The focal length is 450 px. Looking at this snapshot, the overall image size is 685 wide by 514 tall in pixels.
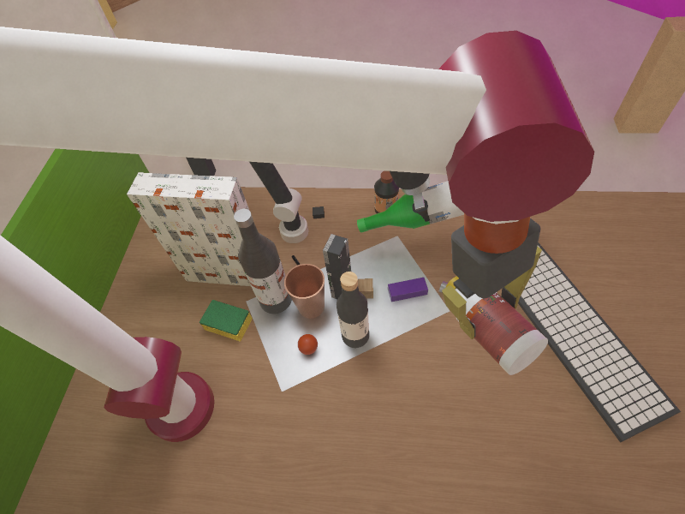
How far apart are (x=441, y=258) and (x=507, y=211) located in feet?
2.373

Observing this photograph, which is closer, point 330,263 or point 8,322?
point 8,322

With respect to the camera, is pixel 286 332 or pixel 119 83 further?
pixel 286 332

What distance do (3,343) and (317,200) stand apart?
731mm

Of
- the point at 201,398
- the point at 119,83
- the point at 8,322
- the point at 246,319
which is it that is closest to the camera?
the point at 119,83

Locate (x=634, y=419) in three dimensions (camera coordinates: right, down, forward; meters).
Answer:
(0.532, 0.295, 0.823)

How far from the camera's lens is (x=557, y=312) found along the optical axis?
95.5 cm

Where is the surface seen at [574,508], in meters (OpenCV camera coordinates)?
(0.394, 0.426, 0.767)

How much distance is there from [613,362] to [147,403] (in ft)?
2.805

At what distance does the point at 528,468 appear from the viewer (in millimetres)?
806

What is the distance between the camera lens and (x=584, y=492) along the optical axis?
2.556 feet

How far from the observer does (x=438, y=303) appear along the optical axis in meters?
1.003

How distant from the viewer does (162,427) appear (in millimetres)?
859

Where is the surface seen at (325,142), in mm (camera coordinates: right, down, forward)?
(-12, -79, 312)

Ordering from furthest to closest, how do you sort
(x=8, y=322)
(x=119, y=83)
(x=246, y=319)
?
(x=246, y=319) > (x=8, y=322) > (x=119, y=83)

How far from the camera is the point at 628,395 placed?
0.847 meters

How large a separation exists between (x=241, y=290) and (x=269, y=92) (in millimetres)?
809

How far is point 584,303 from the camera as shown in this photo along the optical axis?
0.959m

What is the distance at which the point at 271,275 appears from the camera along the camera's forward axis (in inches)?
35.41

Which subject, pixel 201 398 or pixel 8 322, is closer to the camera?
pixel 8 322

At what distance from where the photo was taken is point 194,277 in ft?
3.486

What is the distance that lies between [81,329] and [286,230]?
1.919 ft

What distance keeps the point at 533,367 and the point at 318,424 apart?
1.445 feet
